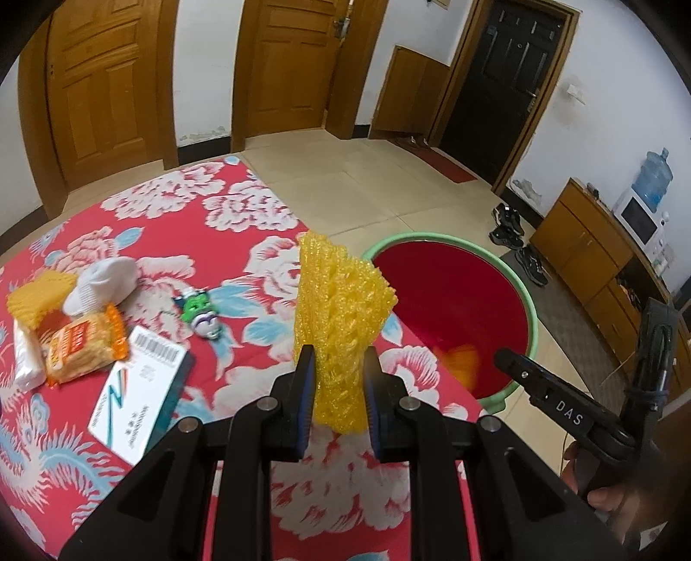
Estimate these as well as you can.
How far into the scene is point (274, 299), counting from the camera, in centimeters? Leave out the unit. 20.6
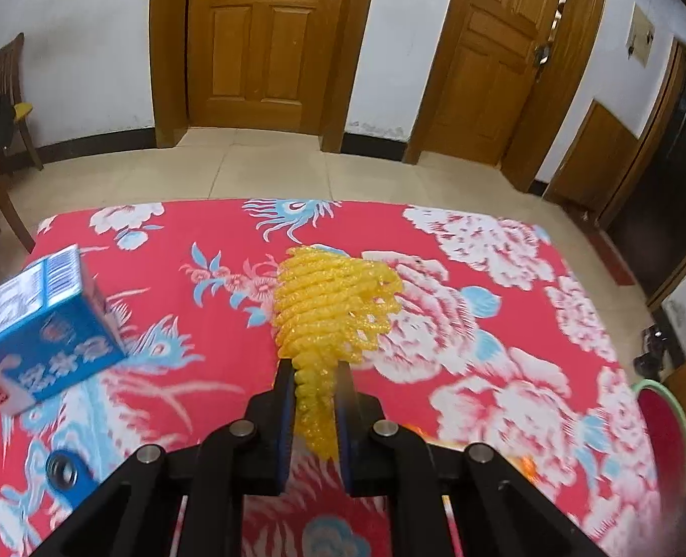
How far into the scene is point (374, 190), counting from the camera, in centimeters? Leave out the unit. 137.4
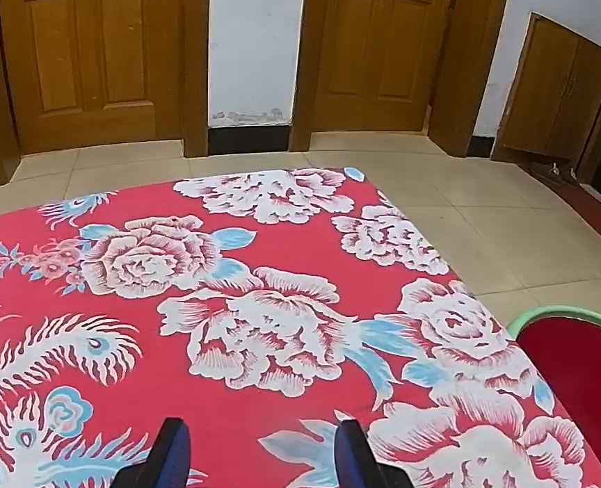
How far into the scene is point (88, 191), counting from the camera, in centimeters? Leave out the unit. 149.1
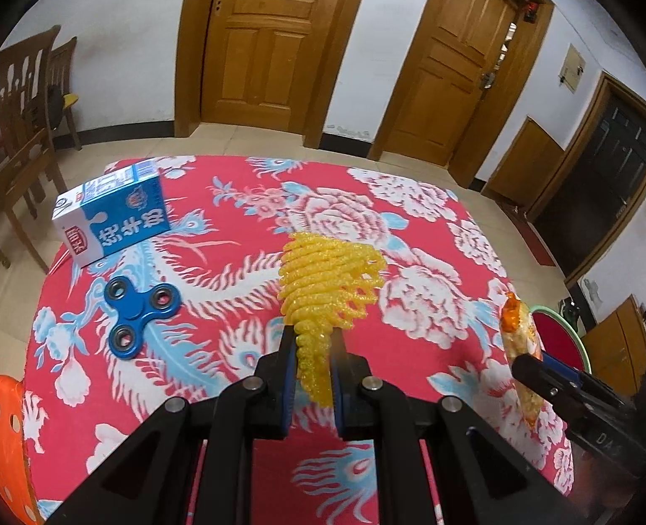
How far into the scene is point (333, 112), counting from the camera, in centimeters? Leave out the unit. 143.4
